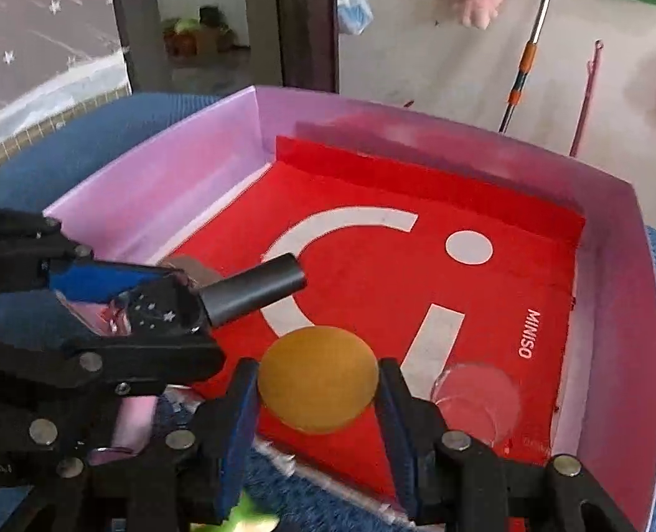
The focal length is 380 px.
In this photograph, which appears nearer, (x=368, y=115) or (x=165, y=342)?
(x=165, y=342)

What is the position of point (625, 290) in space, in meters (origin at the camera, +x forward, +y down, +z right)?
(0.159, 0.012, 0.160)

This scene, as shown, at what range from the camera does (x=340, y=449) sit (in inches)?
6.07

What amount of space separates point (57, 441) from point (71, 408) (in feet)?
0.045

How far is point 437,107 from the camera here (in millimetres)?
1259

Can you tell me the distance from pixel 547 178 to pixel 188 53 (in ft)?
15.343

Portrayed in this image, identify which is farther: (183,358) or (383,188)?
(383,188)

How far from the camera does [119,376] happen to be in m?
0.096

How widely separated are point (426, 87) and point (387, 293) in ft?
4.098

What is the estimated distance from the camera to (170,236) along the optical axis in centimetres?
26.6

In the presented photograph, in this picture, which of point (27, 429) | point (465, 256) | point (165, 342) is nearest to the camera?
point (27, 429)

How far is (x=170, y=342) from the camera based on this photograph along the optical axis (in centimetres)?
11.4

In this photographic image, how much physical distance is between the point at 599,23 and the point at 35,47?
144.1cm

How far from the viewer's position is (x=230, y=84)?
3003mm

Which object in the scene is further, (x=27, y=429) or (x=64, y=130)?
(x=64, y=130)

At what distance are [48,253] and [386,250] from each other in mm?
195

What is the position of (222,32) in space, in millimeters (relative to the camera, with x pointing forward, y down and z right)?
(3601, -2639, -1164)

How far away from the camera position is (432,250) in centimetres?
24.6

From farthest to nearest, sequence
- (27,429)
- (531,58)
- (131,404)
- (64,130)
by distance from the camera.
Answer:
(531,58) > (64,130) > (131,404) > (27,429)

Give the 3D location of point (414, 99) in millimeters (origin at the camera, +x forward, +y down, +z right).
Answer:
(1291, -616, 323)

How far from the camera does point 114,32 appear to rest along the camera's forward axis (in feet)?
2.090

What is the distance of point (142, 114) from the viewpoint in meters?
0.478

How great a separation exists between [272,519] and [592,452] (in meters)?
0.137
